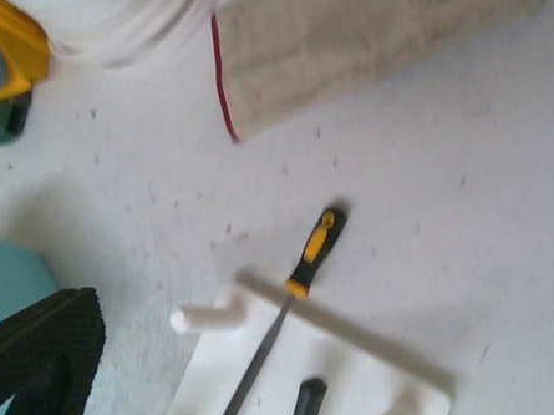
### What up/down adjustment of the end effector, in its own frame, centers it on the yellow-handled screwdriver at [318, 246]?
Down: 13 cm

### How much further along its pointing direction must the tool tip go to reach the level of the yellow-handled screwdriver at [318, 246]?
About 17 cm

